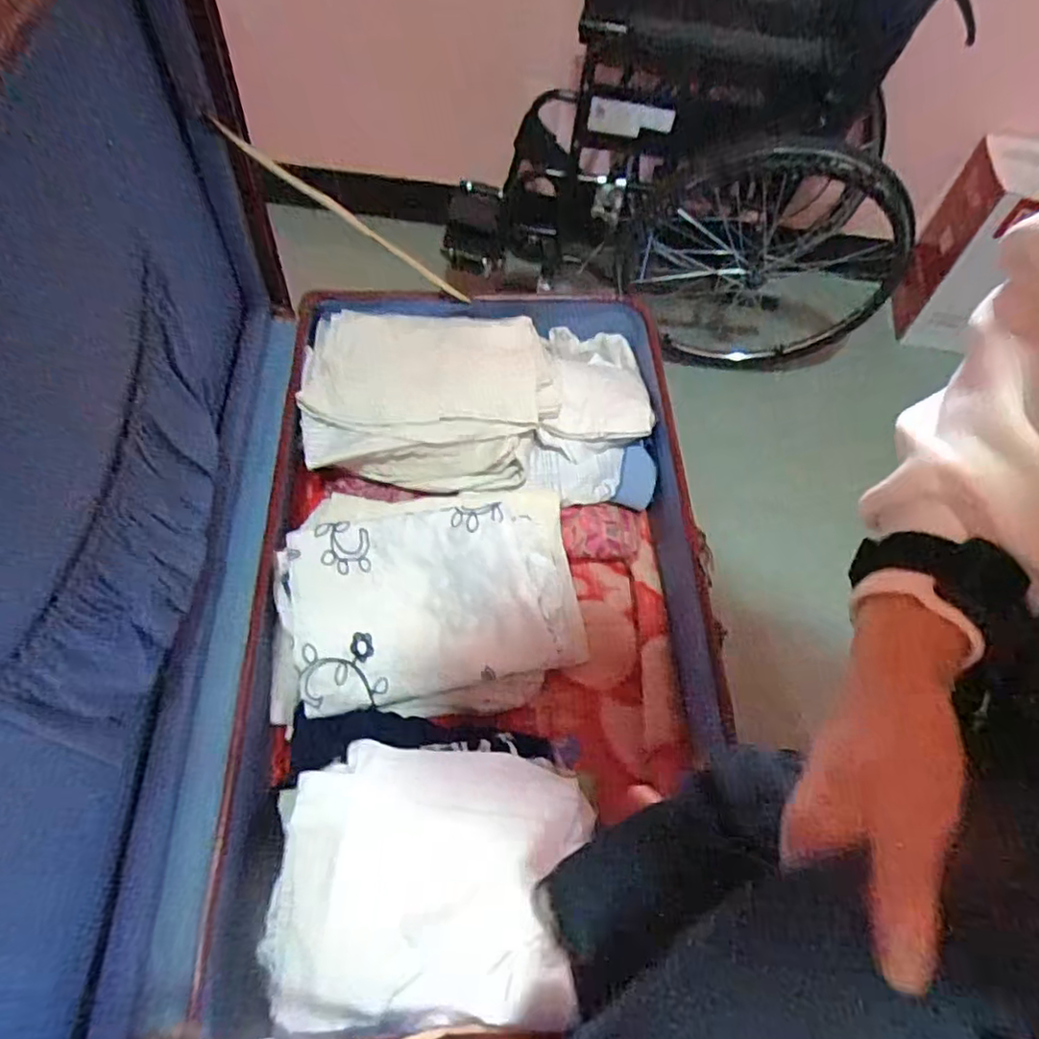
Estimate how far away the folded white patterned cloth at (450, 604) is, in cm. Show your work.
Endpoints: (275, 606), (579, 606)
Actual span ≈ 31.9 cm
Apparent span = 579 - 275 = 304 px
Focal length ≈ 650 px
Depth = focal length × actual span / apparent span = 650 × 31.9 / 304 = 68.2 cm
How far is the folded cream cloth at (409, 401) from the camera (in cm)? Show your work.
Endpoints: (296, 398), (556, 398)
Actual span ≈ 30.6 cm
Apparent span = 556 - 296 = 260 px
Depth = focal length × actual span / apparent span = 650 × 30.6 / 260 = 76.5 cm
